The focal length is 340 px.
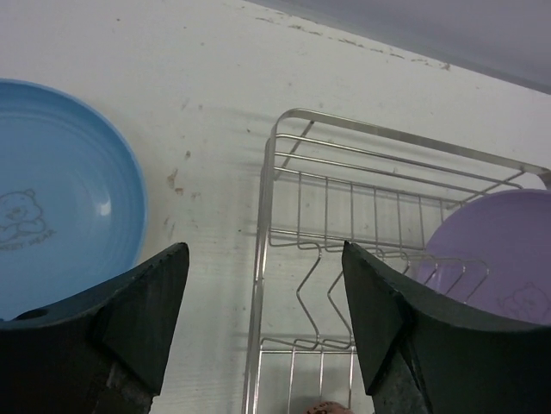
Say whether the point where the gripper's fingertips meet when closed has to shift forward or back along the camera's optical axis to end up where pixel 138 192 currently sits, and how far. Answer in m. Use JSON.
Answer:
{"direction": "forward", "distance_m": 0.122}

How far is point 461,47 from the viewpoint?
1.638ft

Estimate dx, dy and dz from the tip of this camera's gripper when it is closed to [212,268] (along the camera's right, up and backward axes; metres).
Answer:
(-0.057, -0.032, -0.172)

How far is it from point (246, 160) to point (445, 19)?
1.129 feet

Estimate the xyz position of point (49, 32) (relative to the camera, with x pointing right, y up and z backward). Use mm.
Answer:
(-221, 169, -316)

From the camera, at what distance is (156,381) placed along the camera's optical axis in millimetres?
110

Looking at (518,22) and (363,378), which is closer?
(363,378)

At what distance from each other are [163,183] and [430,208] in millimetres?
316

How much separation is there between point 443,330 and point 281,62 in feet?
1.266

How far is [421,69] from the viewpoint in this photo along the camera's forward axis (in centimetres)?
46.6

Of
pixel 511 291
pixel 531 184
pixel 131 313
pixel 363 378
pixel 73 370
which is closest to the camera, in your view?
pixel 73 370

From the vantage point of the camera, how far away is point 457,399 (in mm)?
63

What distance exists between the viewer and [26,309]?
24.4 cm

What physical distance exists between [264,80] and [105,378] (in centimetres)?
35.7

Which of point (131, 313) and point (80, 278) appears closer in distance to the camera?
point (131, 313)

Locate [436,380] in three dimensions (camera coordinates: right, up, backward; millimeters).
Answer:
(31, -34, -66)

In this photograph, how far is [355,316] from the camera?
0.419 ft

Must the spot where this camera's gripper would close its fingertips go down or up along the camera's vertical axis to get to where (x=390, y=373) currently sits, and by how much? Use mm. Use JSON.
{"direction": "down", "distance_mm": 20}

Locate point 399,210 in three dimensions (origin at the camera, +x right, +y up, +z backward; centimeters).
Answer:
(14.1, -0.1, -40.0)

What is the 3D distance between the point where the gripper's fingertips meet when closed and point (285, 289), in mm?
198

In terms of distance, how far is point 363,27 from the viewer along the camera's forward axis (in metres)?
0.453

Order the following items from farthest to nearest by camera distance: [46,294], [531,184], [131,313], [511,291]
[531,184] > [511,291] > [46,294] > [131,313]

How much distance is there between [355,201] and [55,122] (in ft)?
0.973

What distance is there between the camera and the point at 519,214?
0.977 ft

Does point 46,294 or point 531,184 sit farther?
point 531,184

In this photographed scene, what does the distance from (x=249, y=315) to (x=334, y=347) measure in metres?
0.095

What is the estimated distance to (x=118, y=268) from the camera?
0.260m
